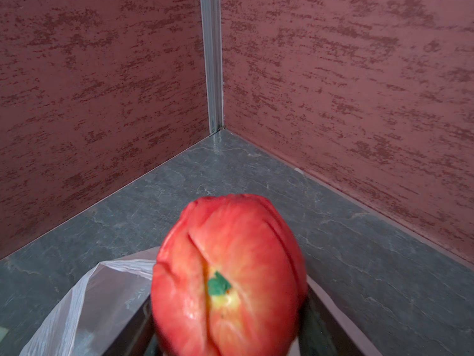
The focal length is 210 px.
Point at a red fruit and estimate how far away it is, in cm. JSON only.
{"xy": [230, 284], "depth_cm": 7.3}
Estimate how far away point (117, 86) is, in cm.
44.5
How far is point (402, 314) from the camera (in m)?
0.318
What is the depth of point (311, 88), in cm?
43.8
